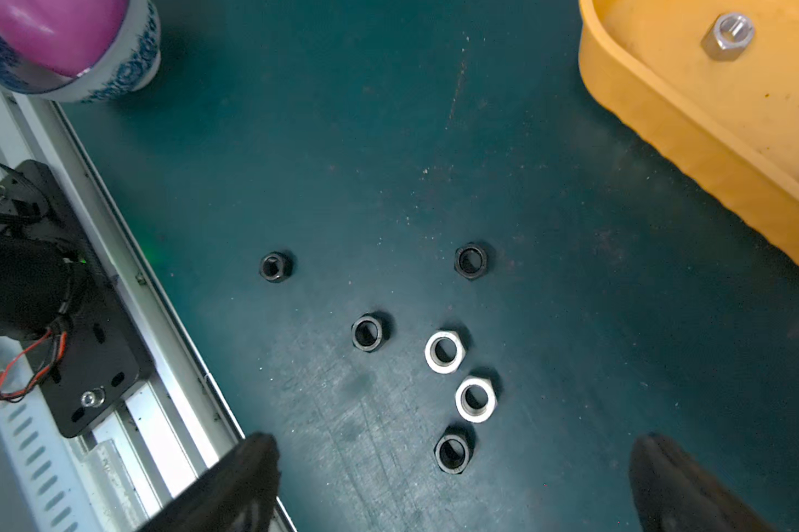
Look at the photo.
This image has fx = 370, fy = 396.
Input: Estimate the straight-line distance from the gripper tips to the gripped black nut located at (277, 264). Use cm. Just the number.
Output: 20.5
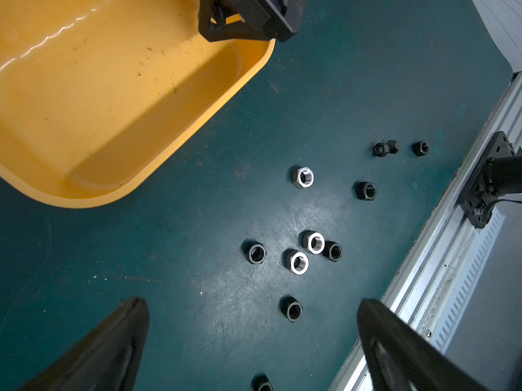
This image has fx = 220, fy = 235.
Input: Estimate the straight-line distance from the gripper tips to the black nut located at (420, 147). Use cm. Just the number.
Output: 38.4
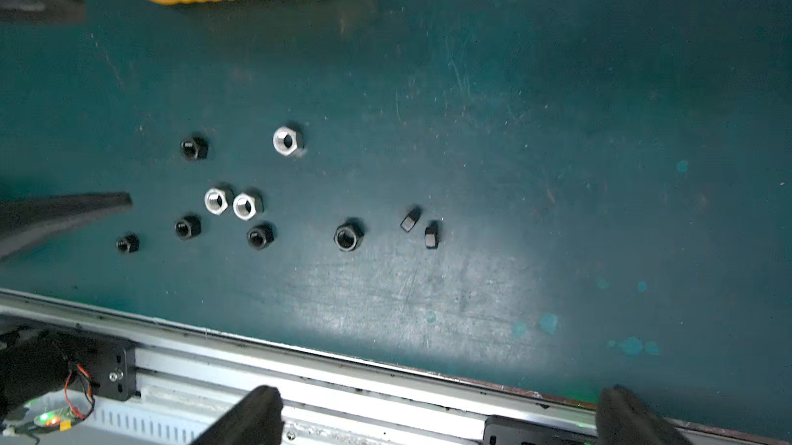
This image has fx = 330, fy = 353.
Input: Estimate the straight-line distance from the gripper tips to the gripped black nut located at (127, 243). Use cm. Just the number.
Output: 42.1
